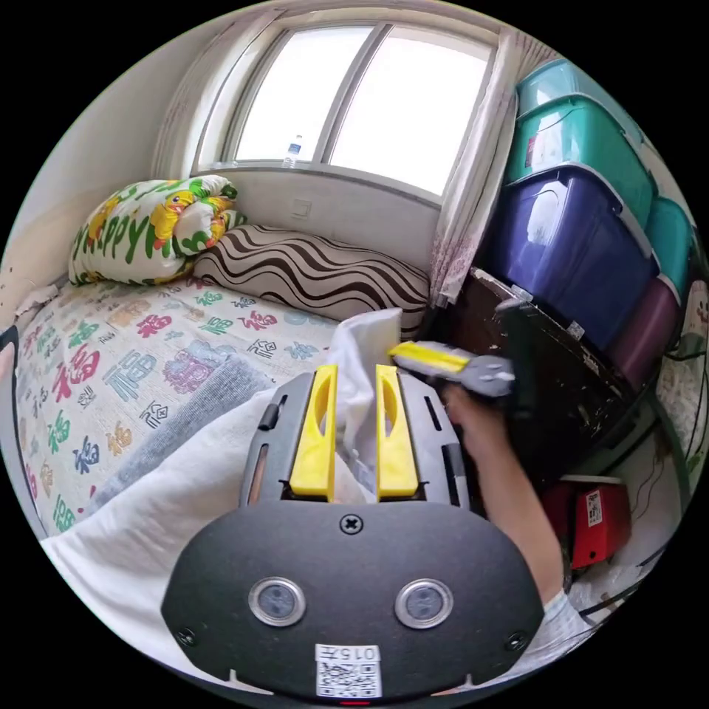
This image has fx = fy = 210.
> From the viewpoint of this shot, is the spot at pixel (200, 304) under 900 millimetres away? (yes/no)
Yes
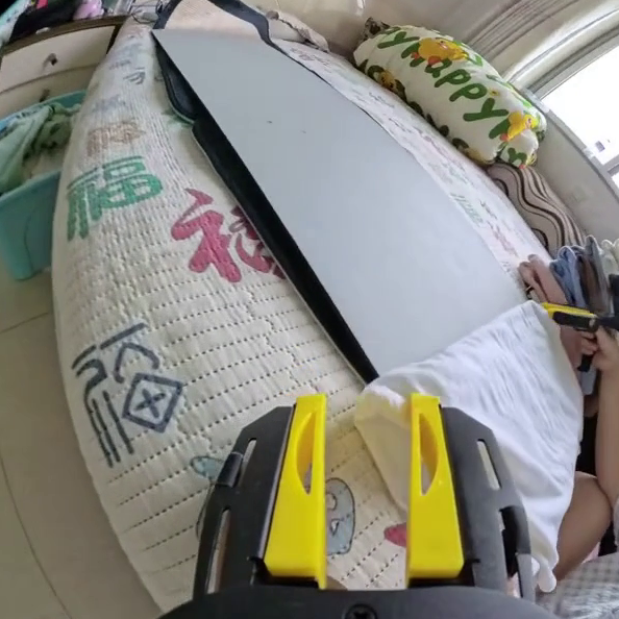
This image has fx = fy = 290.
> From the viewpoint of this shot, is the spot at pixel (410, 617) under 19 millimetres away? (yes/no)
No
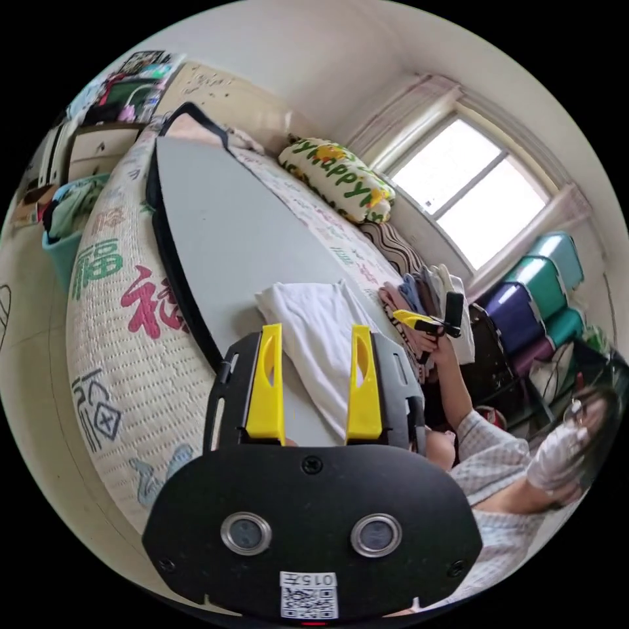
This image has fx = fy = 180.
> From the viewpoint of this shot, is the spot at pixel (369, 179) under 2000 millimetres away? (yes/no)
Yes
